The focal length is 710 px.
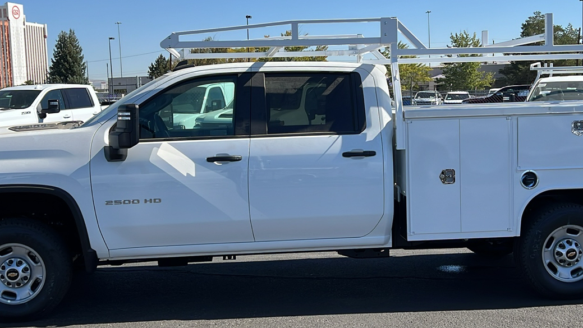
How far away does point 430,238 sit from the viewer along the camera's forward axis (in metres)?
5.55

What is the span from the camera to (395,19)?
5.50 meters

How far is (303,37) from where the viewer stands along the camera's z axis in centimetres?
555

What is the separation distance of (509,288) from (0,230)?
4156mm

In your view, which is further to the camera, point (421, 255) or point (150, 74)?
point (150, 74)

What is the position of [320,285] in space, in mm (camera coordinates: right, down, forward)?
(256, 1087, 6348)

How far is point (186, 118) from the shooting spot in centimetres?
544

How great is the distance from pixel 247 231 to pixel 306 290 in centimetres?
108

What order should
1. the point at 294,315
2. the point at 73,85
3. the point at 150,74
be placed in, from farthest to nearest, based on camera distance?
1. the point at 150,74
2. the point at 73,85
3. the point at 294,315

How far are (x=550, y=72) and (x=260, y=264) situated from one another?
5.55 m

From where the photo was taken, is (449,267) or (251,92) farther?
(449,267)

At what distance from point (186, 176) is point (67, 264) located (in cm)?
114

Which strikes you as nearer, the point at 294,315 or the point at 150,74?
the point at 294,315

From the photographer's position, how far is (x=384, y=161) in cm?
542

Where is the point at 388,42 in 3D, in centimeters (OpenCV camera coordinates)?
(76, -95, 554)

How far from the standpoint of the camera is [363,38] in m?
5.50

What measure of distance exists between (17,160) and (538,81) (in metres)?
9.50

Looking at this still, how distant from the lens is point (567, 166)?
18.1 ft

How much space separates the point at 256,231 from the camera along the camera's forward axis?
17.8ft

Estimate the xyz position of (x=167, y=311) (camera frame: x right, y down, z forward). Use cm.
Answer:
(-98, 117, 565)

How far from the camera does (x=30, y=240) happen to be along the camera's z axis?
5272 millimetres

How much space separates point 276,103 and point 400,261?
2596mm

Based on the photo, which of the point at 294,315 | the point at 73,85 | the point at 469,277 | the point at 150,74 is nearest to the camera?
the point at 294,315
